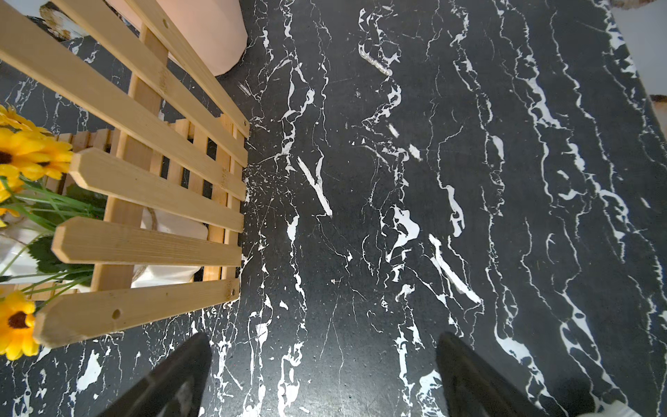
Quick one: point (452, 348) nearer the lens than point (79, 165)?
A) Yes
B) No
A
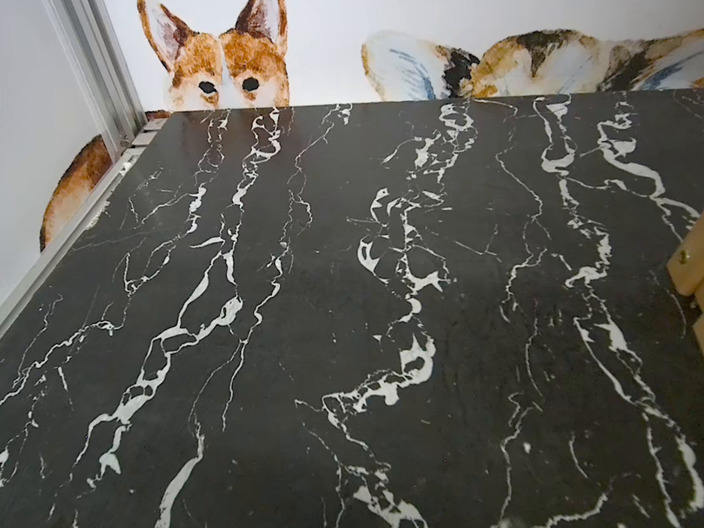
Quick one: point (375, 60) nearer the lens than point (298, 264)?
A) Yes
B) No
B
